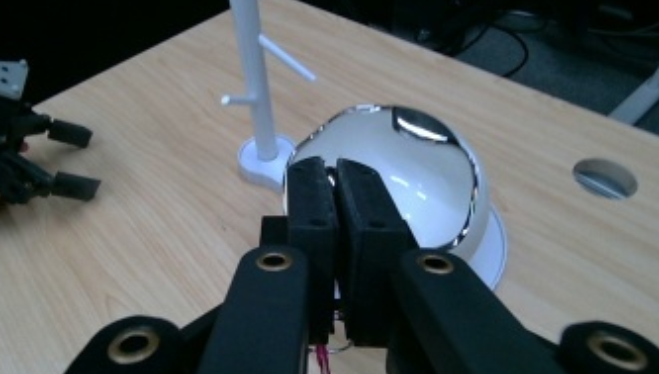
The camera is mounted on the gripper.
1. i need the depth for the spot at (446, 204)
260 mm from the camera.
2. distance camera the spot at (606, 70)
Roughly 1550 mm from the viewpoint.
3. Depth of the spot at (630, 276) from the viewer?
Approximately 334 mm.
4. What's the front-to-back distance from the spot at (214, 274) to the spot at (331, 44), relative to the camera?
My estimate is 225 mm.
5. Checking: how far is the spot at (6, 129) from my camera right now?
347 mm from the camera.
